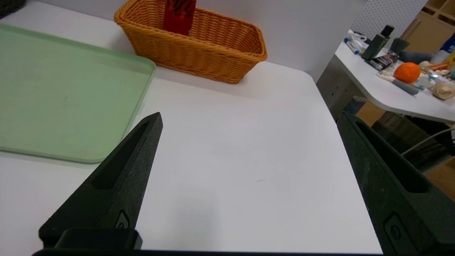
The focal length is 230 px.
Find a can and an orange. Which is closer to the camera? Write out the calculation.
Can: pixel (178, 16), depth ≈ 43.1 cm
Orange: pixel (406, 72), depth ≈ 79.7 cm
Depths: 43.1 < 79.7
Closer: can
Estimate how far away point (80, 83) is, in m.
0.380
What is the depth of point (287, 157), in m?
0.391
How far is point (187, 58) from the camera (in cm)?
45.8
